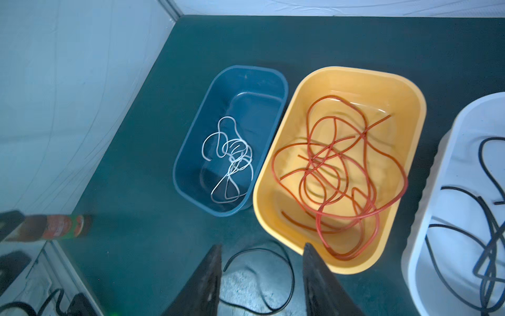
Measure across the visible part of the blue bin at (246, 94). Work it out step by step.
Actual size ≈ 24.7 cm
Opposite edges: (204, 210), (252, 66)
Apparent size = √((252 − 204)² + (210 − 66)²) = 152 px
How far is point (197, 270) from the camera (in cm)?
7.3
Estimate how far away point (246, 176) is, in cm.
33.4
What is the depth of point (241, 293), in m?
0.282
